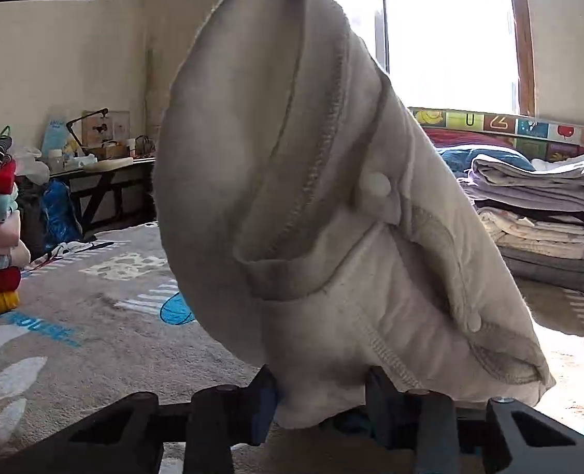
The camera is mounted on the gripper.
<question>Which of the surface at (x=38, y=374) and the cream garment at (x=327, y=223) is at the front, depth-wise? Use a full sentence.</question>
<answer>Looking at the surface at (x=38, y=374) and the cream garment at (x=327, y=223), what sits nearer the lens is the cream garment at (x=327, y=223).</answer>
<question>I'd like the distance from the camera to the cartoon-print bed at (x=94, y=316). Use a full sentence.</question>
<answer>The z-distance from the camera to the cartoon-print bed at (x=94, y=316) is 0.443 m.</answer>
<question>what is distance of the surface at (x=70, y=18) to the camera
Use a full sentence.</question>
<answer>The surface at (x=70, y=18) sits 1.618 m from the camera.</answer>
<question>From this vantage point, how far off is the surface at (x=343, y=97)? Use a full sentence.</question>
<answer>The camera sees the surface at (x=343, y=97) at a depth of 0.117 m.</answer>
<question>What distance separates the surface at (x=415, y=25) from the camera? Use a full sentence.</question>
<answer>In camera coordinates, the surface at (x=415, y=25) has a depth of 1.744 m.</answer>
